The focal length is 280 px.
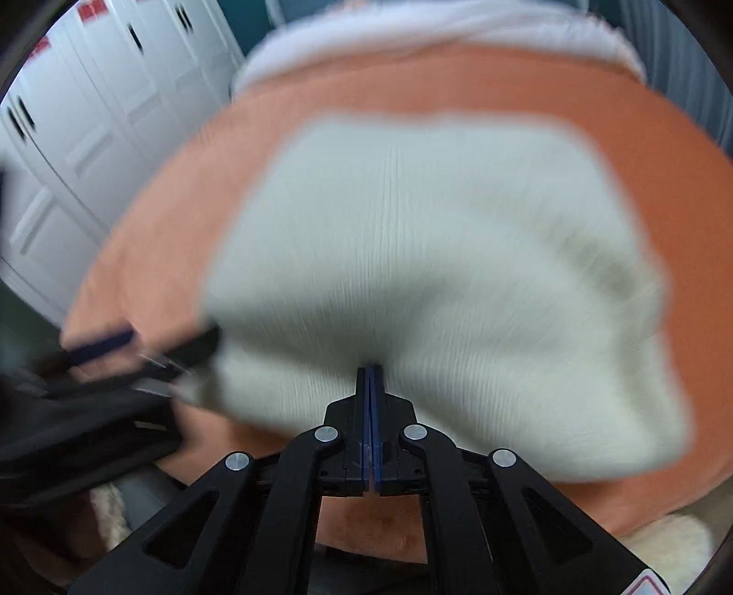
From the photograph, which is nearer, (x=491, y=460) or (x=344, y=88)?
(x=491, y=460)

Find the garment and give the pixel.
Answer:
(435, 274)

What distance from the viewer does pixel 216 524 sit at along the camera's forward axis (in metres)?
0.040

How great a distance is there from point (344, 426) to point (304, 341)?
0.172 ft

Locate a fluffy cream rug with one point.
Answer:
[664,544]

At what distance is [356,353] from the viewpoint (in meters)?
0.122

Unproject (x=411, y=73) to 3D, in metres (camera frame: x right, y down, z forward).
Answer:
(0.096, -0.547, 0.490)

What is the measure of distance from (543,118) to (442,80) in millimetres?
256

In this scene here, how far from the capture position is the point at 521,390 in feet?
0.323

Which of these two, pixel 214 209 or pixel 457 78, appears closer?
pixel 214 209

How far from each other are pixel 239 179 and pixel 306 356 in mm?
352

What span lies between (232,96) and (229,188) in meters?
0.907

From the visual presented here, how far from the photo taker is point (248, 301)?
0.421 ft

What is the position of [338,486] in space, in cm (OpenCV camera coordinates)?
(-0.8, 4.6, 6.3)

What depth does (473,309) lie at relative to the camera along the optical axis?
0.110 meters

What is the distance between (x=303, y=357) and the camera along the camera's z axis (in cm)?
13.1

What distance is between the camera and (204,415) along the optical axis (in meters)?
0.182

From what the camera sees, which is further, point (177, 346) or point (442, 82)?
point (442, 82)

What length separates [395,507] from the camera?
13.0 centimetres
